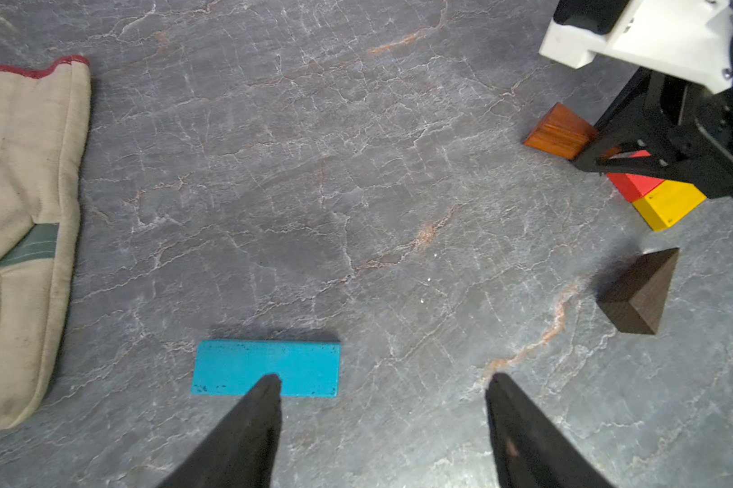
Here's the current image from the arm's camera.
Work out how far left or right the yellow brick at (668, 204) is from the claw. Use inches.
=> Right by 9in
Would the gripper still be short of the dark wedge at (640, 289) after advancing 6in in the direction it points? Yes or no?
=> No
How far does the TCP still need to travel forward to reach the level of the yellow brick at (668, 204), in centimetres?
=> 16cm
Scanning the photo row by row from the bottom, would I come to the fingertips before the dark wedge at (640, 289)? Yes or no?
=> Yes
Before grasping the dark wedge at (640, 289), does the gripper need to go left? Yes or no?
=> No
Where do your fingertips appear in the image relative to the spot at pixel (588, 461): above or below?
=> Above
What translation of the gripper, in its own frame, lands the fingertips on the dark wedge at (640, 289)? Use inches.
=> Right by 7in, down by 2in, forward by 4in
